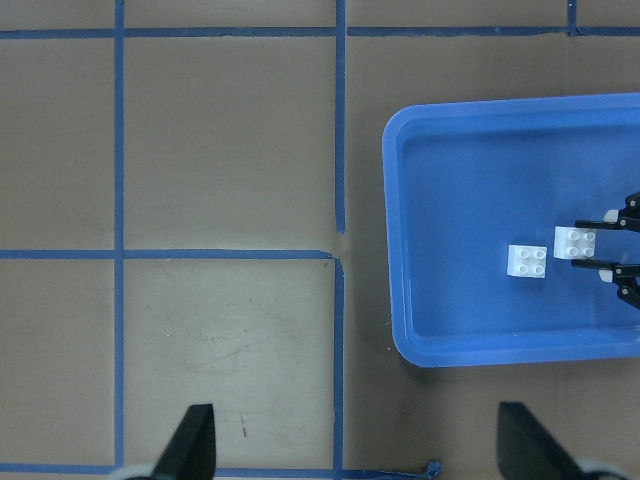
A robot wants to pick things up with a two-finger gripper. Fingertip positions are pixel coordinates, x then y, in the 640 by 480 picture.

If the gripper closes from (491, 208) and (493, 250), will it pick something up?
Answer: No

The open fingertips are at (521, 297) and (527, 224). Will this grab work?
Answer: Yes

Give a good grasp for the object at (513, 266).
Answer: [[523, 232], [523, 289]]

